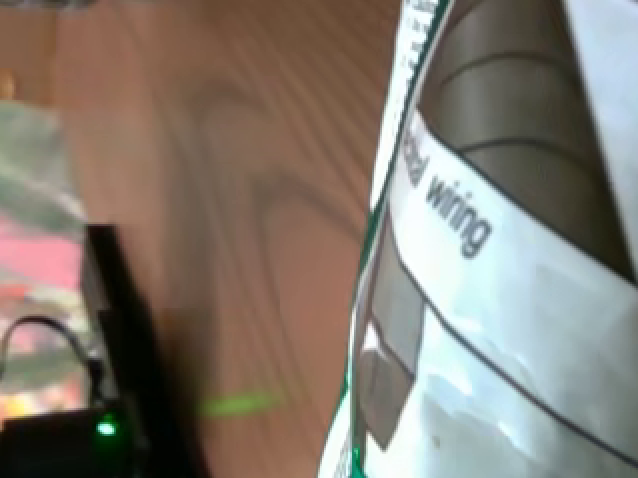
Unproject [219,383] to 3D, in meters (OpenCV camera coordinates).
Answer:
(-0.048, 0.070, 0.320)

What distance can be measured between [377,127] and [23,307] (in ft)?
3.125

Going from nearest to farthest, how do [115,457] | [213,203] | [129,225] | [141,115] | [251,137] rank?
1. [251,137]
2. [213,203]
3. [115,457]
4. [141,115]
5. [129,225]

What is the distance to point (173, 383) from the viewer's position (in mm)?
389

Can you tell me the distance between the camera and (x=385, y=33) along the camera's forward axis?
0.635 ft

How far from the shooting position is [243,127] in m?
0.289

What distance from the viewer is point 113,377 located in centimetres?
40.2

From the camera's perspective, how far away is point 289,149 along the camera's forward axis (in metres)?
0.250

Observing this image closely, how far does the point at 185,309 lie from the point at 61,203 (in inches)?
25.27

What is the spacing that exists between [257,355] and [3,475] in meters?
0.169

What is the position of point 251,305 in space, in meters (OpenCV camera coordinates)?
(-0.028, 0.029, 0.285)

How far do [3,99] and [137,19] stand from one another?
0.454 meters

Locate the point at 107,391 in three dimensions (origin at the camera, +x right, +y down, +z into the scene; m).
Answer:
(-0.128, 0.094, 0.411)

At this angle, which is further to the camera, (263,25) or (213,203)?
(213,203)

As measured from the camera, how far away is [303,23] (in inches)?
9.41

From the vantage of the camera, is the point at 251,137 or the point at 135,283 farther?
the point at 135,283

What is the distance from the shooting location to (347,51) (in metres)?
0.212

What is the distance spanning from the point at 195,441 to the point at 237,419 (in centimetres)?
6.7

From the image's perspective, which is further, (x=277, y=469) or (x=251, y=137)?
(x=251, y=137)

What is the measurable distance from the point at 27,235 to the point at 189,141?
27.08 inches

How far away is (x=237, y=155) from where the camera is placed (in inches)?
11.68

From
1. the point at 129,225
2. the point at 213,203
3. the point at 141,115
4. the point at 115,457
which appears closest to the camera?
the point at 213,203

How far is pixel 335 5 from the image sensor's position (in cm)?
21.9
